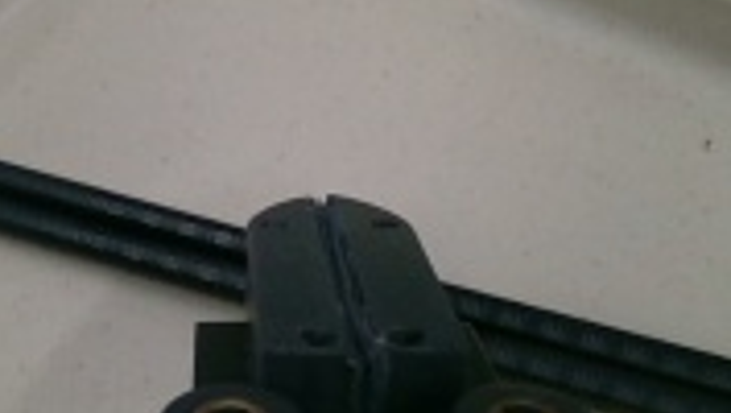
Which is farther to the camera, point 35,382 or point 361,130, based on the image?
point 361,130

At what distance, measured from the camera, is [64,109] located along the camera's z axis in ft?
0.406

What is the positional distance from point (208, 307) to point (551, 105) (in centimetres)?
5.7

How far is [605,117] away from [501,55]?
17 mm

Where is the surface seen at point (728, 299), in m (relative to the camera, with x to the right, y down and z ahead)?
(0.045, 0.012, 0.121)

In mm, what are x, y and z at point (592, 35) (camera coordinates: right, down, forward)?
(33, -25, 139)

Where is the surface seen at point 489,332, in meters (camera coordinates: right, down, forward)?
(0.013, 0.014, 0.100)

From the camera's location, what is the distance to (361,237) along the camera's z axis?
90mm

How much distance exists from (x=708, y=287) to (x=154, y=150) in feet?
0.245

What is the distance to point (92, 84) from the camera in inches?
4.97

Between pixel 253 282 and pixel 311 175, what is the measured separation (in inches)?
1.70

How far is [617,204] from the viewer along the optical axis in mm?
126

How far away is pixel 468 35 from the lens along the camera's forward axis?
0.449 feet

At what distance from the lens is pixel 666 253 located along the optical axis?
0.123 metres

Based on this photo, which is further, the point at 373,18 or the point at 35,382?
the point at 373,18

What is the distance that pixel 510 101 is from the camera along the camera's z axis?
0.434 ft

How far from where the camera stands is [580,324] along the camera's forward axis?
0.107 m

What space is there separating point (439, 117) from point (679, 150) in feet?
0.108

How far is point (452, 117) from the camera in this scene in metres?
0.130
